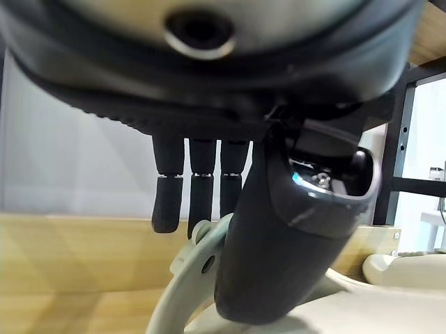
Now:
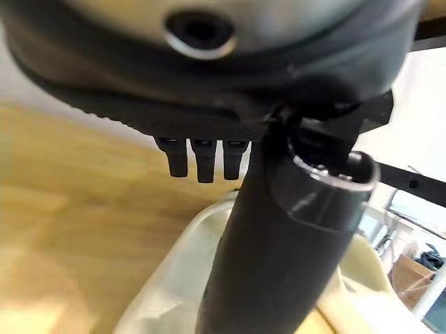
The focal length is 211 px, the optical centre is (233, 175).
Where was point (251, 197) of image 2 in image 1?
on the gripper
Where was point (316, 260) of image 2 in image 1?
on the gripper
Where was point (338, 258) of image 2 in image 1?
on the gripper
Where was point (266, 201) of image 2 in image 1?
on the gripper
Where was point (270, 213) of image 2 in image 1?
on the gripper
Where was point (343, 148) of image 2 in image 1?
on the gripper
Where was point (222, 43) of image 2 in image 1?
on the gripper
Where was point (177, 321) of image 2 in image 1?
out of view
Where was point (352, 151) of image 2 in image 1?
on the gripper
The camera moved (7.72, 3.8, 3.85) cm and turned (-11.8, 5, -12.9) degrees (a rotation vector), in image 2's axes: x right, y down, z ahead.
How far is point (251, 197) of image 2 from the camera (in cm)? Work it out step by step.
Match in image 1: it moves with the camera, so can't triangulate
Estimated depth ~ 6.7 cm
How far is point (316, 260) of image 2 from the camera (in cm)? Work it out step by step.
Match in image 1: it moves with the camera, so can't triangulate
Estimated depth ~ 6.5 cm
